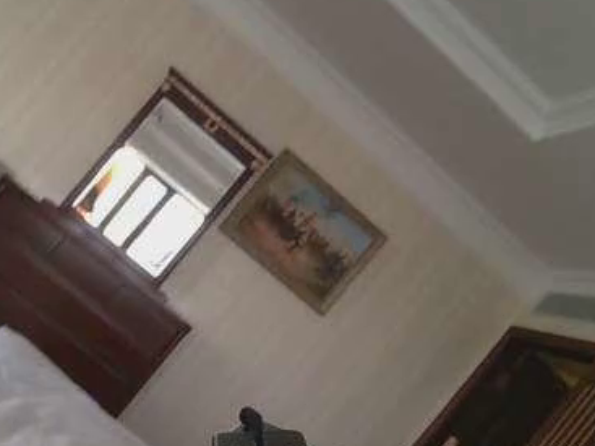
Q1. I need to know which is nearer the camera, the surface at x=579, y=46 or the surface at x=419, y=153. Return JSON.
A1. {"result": "surface at x=579, y=46"}

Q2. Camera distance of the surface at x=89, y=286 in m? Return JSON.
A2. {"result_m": 3.00}

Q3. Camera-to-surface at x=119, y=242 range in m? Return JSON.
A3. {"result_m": 3.46}

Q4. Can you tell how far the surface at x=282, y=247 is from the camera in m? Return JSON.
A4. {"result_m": 3.70}

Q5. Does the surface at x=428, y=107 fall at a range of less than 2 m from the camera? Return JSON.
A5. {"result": false}

